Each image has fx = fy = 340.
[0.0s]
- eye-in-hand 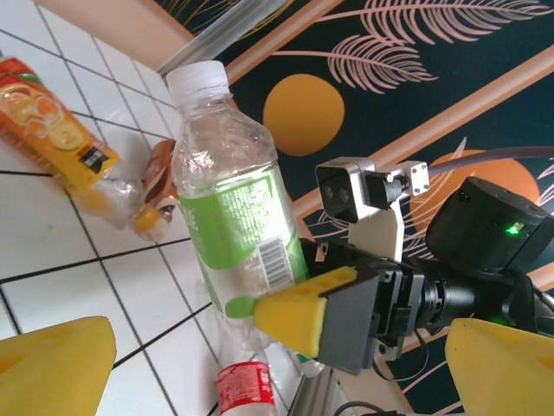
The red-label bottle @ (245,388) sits 36.7 cm from the camera.
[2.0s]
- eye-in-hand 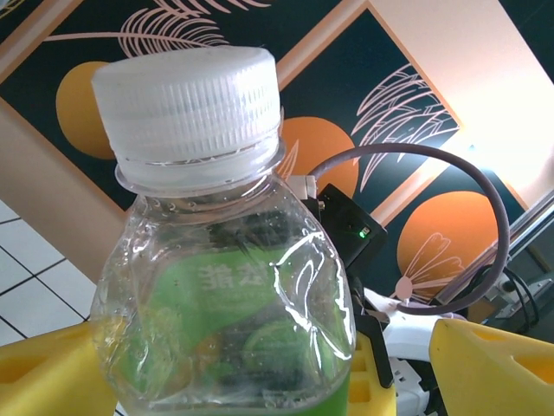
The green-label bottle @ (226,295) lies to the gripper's left.
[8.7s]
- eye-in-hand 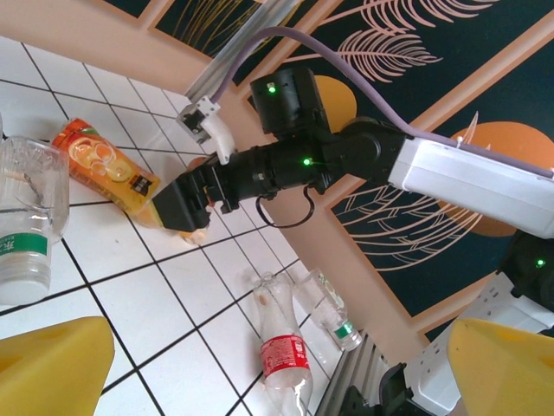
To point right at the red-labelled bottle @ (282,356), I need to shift 0.7 cm to the right and 29.6 cm down.
